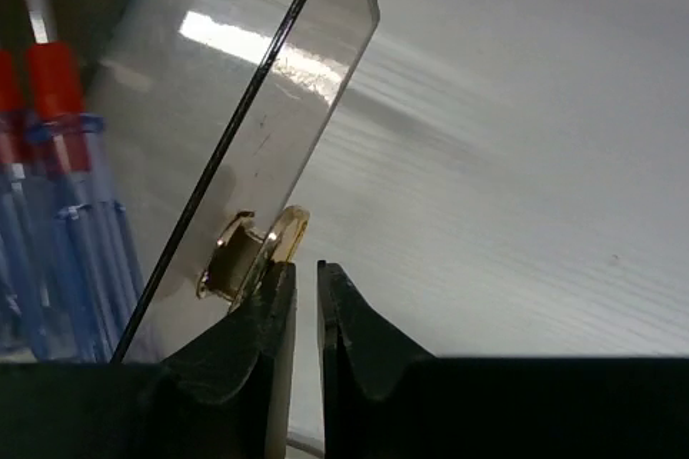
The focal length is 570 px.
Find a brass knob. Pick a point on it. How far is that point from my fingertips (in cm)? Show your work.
Where the fingertips would meet: at (303, 274), depth ≈ 14.9 cm
Brass knob: at (246, 250), depth ≈ 13.9 cm
Ahead = object depth − fingertip depth = 13.9 − 14.9 = -1.0 cm
Right of the fingertips ≈ -1.4 cm
Down from the fingertips ≈ -0.7 cm
Distance = √(ahead² + right² + down²) = √((-1.0)² + (-1.4)² + (-0.7)²) = 1.9 cm
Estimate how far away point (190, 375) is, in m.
0.075
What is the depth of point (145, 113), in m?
0.279
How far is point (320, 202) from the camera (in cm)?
25.5
